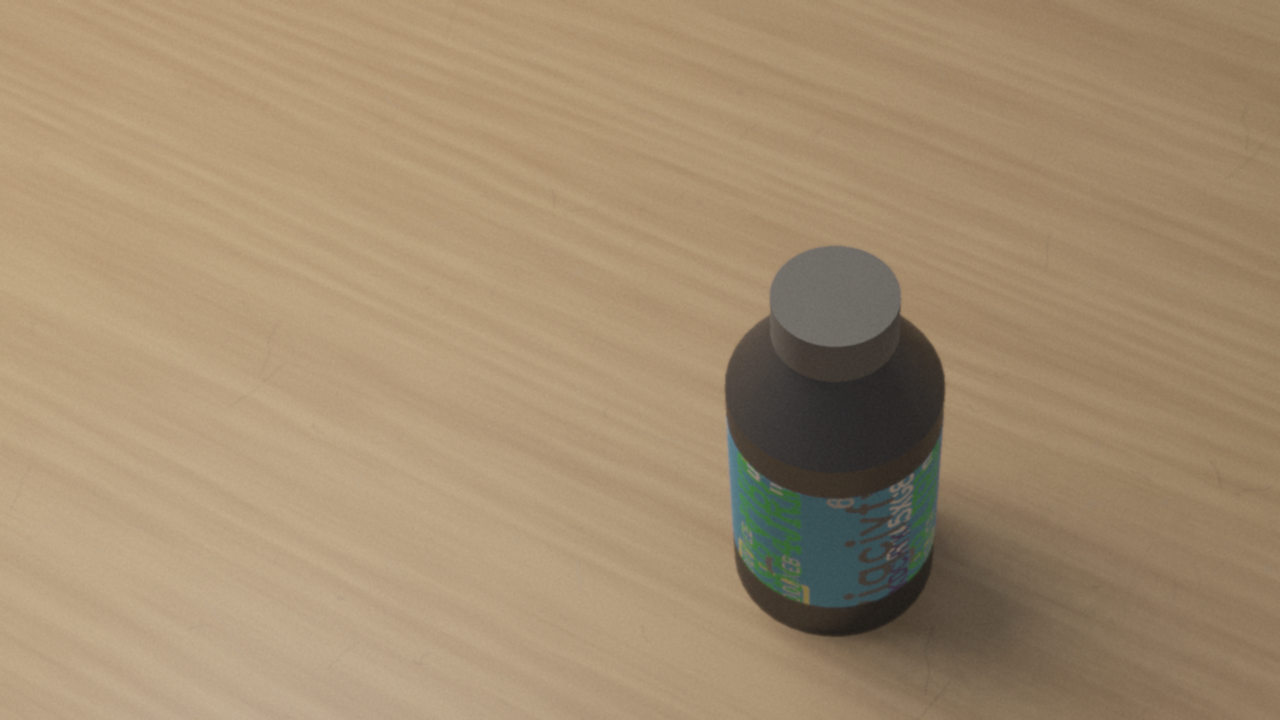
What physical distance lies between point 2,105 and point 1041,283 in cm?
34.1

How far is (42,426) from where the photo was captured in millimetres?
613

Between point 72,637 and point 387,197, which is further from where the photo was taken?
point 387,197

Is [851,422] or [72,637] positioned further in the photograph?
[72,637]

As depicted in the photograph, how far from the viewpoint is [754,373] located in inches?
19.68

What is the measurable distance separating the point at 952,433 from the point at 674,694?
0.365ft

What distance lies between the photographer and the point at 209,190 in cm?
66.6

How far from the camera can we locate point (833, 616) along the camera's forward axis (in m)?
0.544

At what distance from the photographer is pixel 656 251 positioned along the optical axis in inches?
25.13

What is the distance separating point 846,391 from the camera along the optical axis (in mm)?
487

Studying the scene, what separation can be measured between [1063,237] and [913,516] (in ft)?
0.476

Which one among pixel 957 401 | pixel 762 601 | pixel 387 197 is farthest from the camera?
pixel 387 197

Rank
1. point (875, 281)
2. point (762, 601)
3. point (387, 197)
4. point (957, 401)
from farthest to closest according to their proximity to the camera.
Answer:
1. point (387, 197)
2. point (957, 401)
3. point (762, 601)
4. point (875, 281)

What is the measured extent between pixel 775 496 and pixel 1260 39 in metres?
0.270

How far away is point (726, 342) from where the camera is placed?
2.018ft

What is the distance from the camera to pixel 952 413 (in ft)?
1.949

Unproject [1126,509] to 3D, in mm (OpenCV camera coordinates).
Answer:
(131, 40, 571)

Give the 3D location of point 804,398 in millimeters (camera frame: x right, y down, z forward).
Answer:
(38, 9, 490)

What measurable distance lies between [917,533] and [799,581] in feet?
0.105

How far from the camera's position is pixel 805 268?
1.606 feet

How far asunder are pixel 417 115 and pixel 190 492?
0.154 metres

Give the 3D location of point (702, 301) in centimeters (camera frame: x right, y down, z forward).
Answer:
(1.8, -1.7, 62.5)

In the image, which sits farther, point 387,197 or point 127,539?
point 387,197
